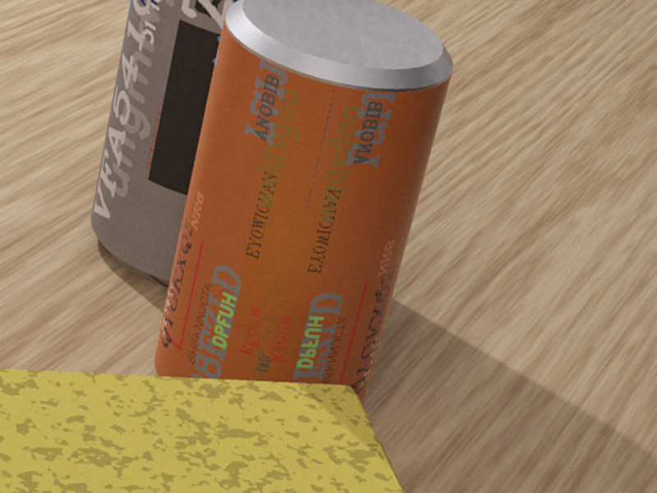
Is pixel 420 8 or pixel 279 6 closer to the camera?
pixel 279 6

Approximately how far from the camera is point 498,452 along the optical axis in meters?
0.602

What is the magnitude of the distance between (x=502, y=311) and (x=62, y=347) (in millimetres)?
167

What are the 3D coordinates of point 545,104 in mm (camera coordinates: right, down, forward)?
(98, -64, 876)

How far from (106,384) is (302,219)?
0.241 feet

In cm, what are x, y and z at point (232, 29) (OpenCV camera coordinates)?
(-2.7, -6.0, 53.8)

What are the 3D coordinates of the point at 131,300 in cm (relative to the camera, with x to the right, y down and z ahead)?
(-6.4, 1.8, 63.6)

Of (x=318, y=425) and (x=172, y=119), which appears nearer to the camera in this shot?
(x=318, y=425)

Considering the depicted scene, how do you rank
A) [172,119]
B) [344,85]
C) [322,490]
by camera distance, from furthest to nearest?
[172,119] → [344,85] → [322,490]

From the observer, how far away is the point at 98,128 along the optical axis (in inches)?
29.46

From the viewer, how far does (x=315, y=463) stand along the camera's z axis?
49.9 cm

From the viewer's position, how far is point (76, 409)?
0.496 m

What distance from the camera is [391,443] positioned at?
0.593m

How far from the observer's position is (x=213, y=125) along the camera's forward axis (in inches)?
21.64

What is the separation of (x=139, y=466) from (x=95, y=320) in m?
0.145

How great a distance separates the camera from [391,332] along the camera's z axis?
655 millimetres

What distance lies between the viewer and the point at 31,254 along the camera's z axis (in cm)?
64.8

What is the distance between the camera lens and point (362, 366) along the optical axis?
0.578 metres

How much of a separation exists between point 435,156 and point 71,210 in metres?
0.177

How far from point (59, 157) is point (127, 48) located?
100 mm

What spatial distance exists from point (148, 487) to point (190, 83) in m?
0.176

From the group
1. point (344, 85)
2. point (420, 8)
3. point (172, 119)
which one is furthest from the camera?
point (420, 8)

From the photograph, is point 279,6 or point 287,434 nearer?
point 287,434
